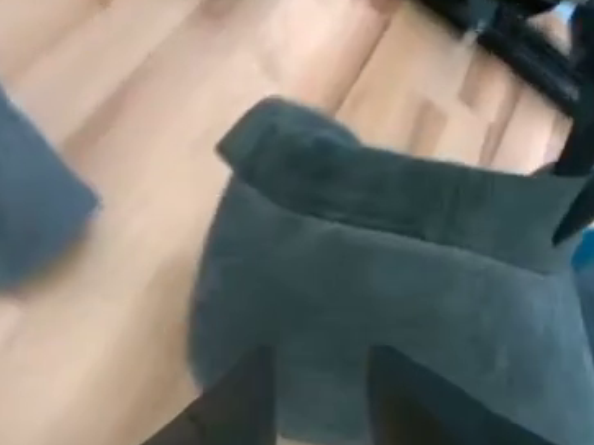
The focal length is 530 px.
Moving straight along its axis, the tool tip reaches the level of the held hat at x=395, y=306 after 62 mm.
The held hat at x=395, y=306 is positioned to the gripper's right.
